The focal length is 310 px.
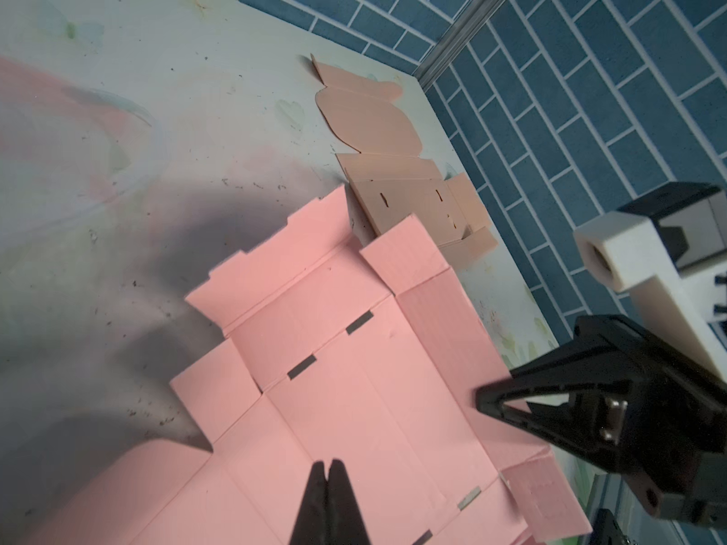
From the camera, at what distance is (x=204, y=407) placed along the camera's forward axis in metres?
0.151

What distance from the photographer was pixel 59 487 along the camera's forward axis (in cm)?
11.9

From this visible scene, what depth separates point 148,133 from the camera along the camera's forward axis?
22.8cm

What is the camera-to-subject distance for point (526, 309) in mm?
560

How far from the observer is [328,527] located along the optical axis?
0.206 feet

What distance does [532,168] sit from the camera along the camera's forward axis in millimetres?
636

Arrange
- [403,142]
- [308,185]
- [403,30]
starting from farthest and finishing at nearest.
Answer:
[403,30] > [403,142] > [308,185]

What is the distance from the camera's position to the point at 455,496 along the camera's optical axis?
0.687 ft

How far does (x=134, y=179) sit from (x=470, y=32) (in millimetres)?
695

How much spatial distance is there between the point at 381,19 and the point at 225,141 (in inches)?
17.16

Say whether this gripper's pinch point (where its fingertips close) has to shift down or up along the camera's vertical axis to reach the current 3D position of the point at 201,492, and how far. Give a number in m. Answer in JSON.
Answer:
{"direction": "down", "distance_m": 0.054}

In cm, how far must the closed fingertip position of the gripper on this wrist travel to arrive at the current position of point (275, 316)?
10.6

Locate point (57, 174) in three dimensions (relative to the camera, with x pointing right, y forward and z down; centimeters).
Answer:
(-19.3, 17.5, -5.8)

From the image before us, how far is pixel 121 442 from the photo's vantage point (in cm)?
14.1

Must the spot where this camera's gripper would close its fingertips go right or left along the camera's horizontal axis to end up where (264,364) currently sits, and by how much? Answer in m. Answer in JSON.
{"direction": "left", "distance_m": 0.049}

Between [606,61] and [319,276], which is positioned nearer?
[319,276]

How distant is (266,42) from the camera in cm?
38.4

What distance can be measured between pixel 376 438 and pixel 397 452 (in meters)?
0.017

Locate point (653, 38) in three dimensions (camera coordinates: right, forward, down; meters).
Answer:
(0.405, 0.523, -0.308)

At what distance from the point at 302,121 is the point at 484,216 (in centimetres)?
34.1

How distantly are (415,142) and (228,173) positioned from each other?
36.3cm

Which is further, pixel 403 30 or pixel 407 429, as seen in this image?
pixel 403 30

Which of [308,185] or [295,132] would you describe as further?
[295,132]

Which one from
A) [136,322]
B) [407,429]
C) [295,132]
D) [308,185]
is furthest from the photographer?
[295,132]

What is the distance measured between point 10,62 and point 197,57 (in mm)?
146

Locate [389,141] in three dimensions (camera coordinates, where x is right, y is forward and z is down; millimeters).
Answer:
(34, 481, -180)

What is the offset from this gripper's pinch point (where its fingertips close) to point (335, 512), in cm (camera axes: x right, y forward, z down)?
(0.6, -2.2, -0.6)
